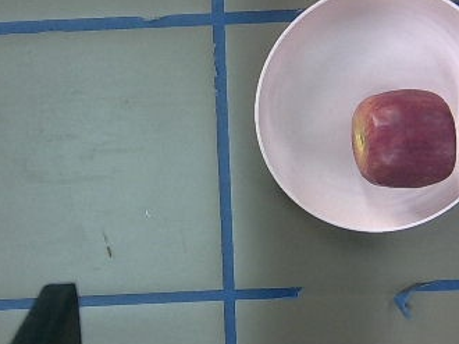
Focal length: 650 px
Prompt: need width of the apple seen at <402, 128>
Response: 7.3 cm

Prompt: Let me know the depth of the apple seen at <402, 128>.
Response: 46.1 cm

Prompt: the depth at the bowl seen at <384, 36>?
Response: 51.9 cm

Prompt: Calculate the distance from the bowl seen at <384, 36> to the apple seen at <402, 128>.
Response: 9.4 cm

